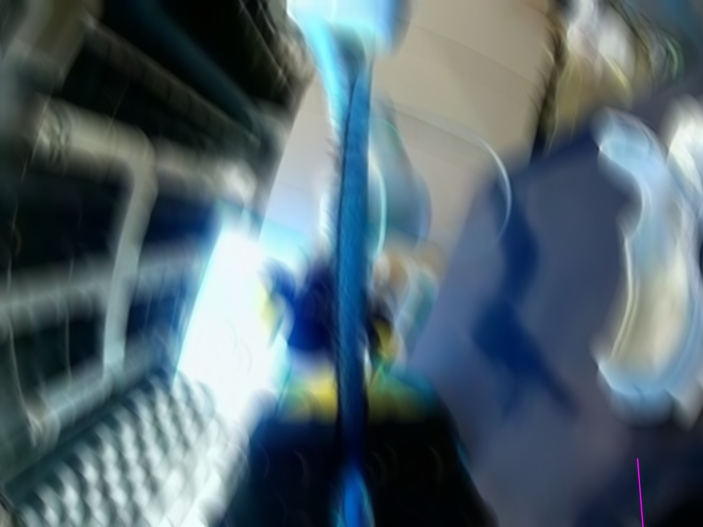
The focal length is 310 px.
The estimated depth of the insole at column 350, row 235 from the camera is 3.2 inches.
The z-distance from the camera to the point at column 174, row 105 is 161.5 inches.
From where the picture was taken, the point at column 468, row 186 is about 85.1 inches away.
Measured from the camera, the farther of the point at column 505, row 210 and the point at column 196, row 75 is the point at column 196, row 75.
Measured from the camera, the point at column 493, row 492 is 12.2 inches away.
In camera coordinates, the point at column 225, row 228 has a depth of 62.0 inches.
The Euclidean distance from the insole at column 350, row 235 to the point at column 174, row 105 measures 223.4 inches.
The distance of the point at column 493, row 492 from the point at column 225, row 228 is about 64.0 inches.
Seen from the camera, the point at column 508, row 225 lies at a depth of 25.7 inches.
